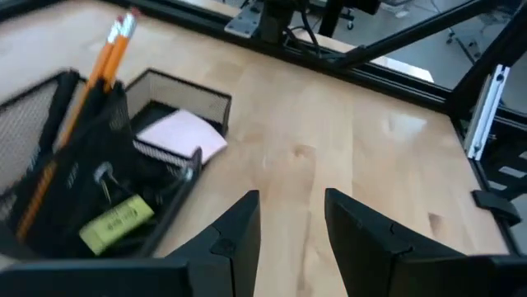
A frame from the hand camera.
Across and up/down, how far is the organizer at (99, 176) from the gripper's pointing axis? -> 13.3cm to the left, 2.9cm down.
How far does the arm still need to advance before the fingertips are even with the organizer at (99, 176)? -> 8.0cm.
